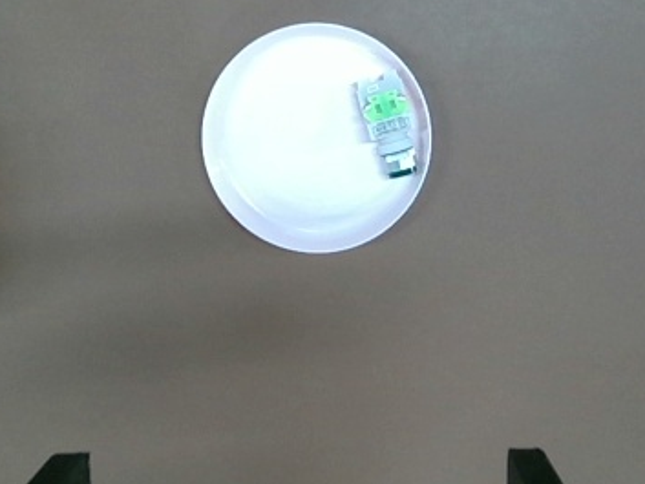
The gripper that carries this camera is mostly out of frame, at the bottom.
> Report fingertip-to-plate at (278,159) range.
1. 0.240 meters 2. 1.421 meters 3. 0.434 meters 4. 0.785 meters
3
